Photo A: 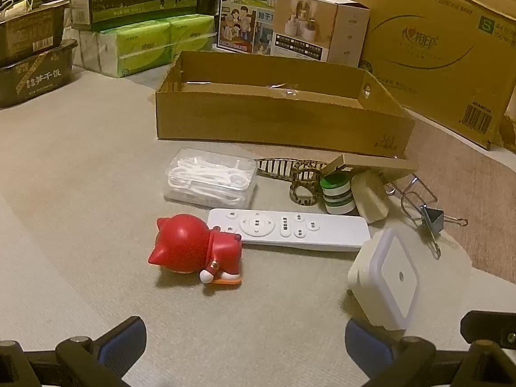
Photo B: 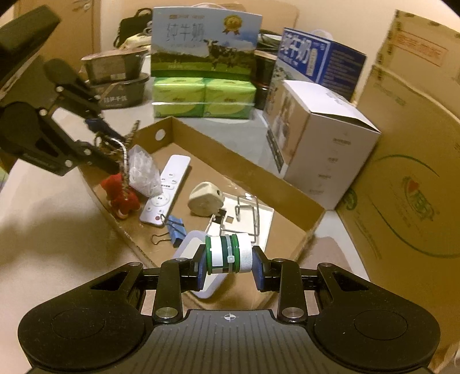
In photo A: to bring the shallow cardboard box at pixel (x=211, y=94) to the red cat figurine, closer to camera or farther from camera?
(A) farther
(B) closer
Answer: (B) closer
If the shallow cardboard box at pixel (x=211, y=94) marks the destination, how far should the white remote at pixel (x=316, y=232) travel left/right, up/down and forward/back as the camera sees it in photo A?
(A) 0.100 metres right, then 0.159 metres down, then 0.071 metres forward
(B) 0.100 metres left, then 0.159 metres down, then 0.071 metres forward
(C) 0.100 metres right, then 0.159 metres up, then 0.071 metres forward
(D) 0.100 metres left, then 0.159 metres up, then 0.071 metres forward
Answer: (D) 0.100 metres left, then 0.159 metres up, then 0.071 metres forward
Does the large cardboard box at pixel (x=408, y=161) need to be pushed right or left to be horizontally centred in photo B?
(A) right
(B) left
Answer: (B) left
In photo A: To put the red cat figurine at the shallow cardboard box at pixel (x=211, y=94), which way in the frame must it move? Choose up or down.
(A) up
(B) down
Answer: (A) up
